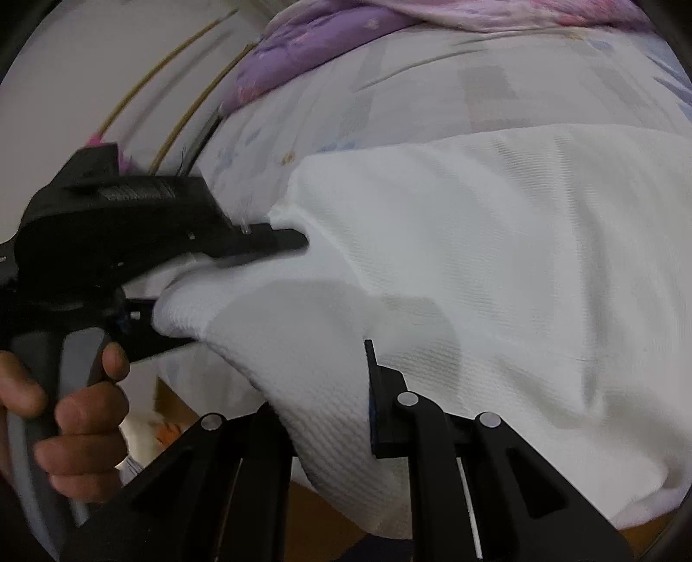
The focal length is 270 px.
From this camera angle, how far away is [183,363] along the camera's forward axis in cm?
39.6

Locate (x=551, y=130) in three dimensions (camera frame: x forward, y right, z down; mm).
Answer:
(194, 227, -167)

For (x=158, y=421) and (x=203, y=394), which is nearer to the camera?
(x=203, y=394)

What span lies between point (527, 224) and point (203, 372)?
0.45 meters

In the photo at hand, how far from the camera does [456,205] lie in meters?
0.21

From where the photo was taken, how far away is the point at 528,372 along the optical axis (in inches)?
5.74

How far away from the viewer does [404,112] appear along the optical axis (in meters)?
0.31

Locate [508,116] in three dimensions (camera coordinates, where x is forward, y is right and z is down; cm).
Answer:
(23.0, 19.4, -19.8)

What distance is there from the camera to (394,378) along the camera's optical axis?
0.312 ft

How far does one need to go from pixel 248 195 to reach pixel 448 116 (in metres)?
0.38

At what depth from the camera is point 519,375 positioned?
0.485 feet

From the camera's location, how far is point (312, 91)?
0.53 meters

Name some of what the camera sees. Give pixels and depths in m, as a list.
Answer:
- large white waffle-knit garment (497,241): 0.190 m

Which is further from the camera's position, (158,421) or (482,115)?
(158,421)

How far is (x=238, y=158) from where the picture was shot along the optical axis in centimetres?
58.9

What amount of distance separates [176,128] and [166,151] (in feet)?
0.60

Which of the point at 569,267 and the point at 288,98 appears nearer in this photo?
the point at 569,267

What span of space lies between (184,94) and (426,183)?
2.33 m
